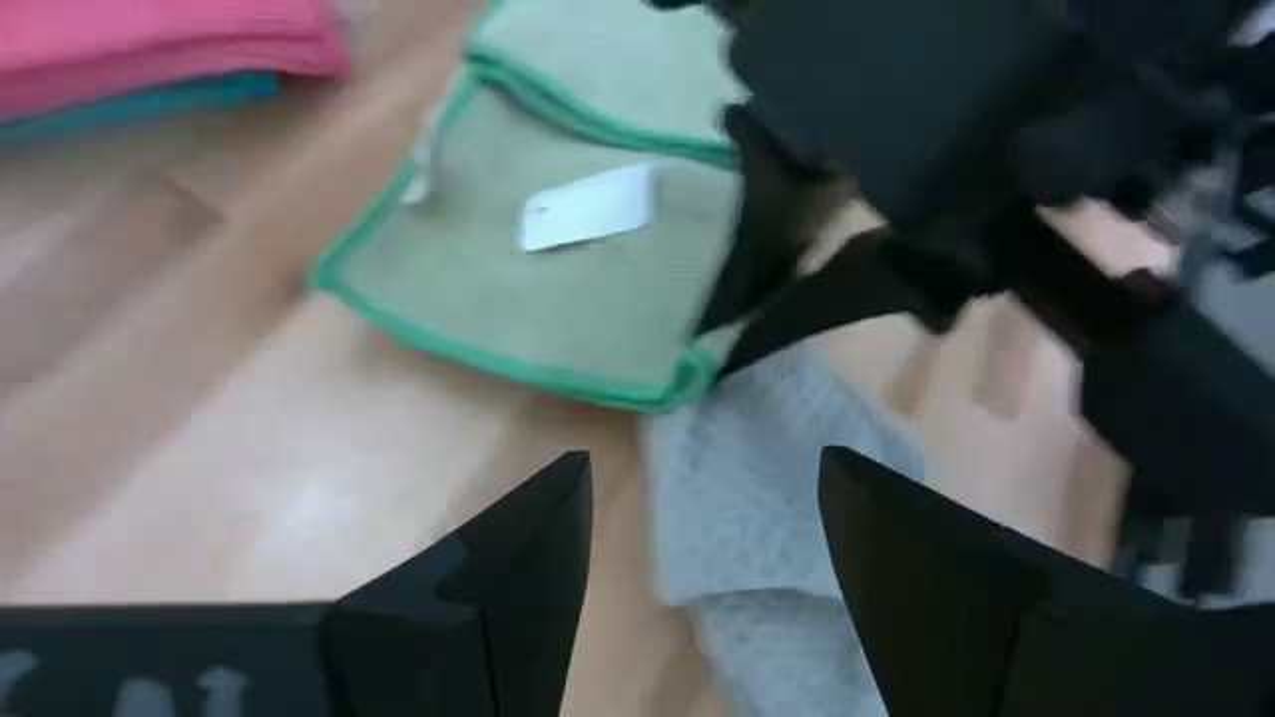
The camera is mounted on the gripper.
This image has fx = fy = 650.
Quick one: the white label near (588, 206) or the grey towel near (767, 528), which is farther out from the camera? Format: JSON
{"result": "white label"}
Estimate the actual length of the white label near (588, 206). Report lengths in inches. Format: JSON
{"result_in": 2.2}
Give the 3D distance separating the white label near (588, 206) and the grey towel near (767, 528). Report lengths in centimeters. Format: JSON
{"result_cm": 14.1}
